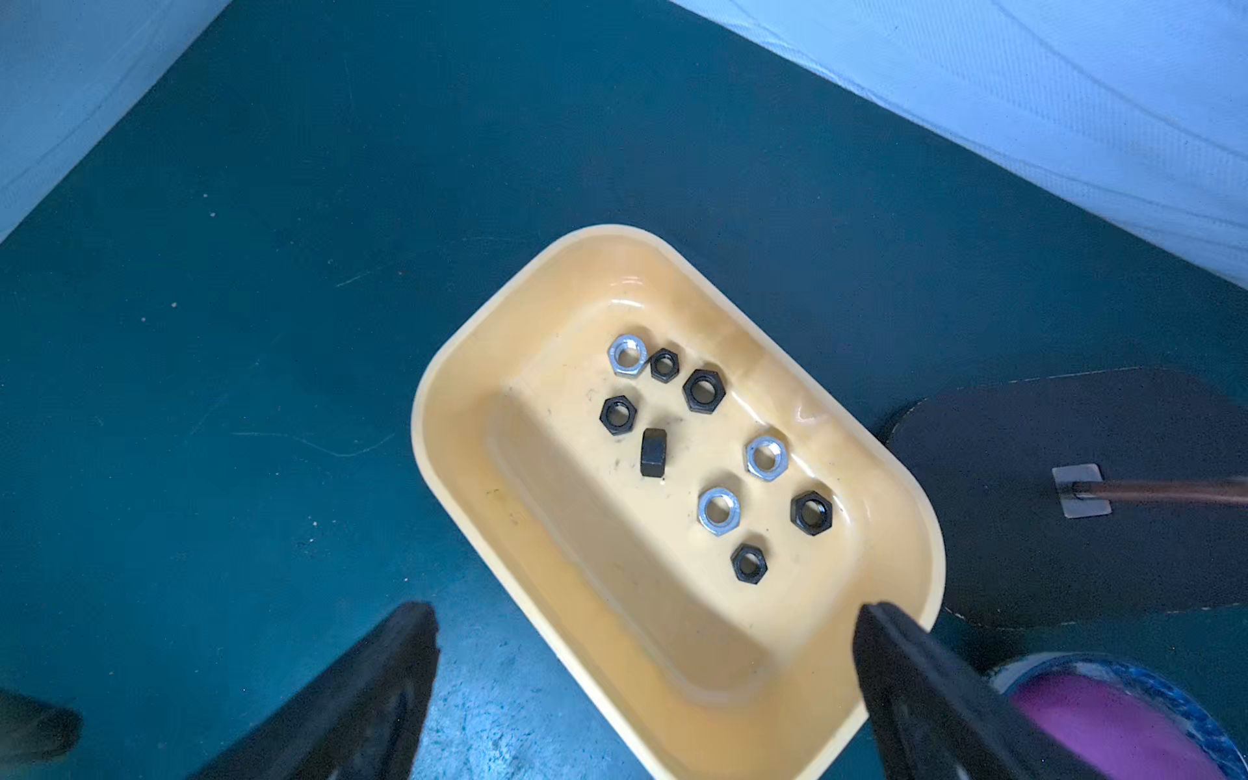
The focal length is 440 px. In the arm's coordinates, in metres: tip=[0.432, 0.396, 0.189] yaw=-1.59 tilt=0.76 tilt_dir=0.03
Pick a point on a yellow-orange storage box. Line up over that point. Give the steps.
Yellow-orange storage box: pixel (608, 560)
Going straight down, the gripper lands at: (646, 564)
Gap right in the picture: about -0.022 m
Gap up in the picture: about 0.002 m
Picture right, in the arm's axes = (cos(yaw), sin(yaw)) = (cos(-1.59), sin(-1.59)) = (-0.019, -1.000)
Picture up, in the arm's axes = (-sin(yaw), cos(yaw)) = (1.000, -0.019)
Move = gap right * picture right + gap up * picture up = -0.022 * (-0.019, -1.000) + 0.002 * (1.000, -0.019) = (0.002, 0.022) m
Goal = tip + move = (0.432, 0.396) + (0.002, 0.022) = (0.434, 0.418) m
Distance to move = sqrt(0.002^2 + 0.022^2) = 0.022 m
Lined up already (within 0.02 m)? 0.022 >= 0.02, so no
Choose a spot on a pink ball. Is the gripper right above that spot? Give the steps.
Pink ball: pixel (1107, 730)
Going straight down, the gripper lands at: (646, 564)
Gap right in the picture: about 0.182 m
Gap up in the picture: about -0.051 m
Picture right, in the arm's axes = (cos(yaw), sin(yaw)) = (cos(-1.59), sin(-1.59)) = (-0.019, -1.000)
Picture up, in the arm's axes = (-sin(yaw), cos(yaw)) = (1.000, -0.019)
Move = gap right * picture right + gap up * picture up = 0.182 * (-0.019, -1.000) + (-0.051) * (1.000, -0.019) = (-0.054, -0.181) m
Goal = tip + move = (0.432, 0.396) + (-0.054, -0.181) = (0.378, 0.215) m
Distance to move = sqrt((-0.054)^2 + (-0.181)^2) = 0.189 m
Lined up (within 0.02 m)? 0.189 >= 0.02, so no
